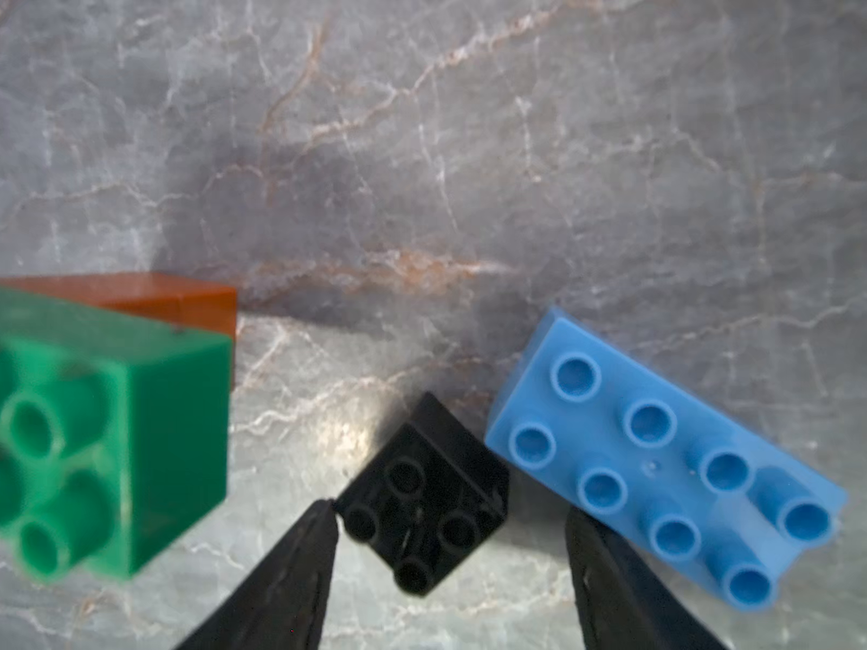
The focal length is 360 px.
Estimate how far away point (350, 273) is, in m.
0.101
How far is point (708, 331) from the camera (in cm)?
8.7
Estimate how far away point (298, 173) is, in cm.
9.9
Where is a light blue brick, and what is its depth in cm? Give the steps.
Position in the image: (613, 436)
Endpoints: (620, 534), (703, 402)
Apparent size = sqrt((703 - 620)^2 + (534 - 402)^2) = 156 px
True size: about 3.1 cm
Distance from the camera = focal length * true size / apparent size = 360 * 3.1 / 156 = 7.2 cm
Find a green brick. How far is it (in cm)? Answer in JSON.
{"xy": [78, 400], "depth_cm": 4.7}
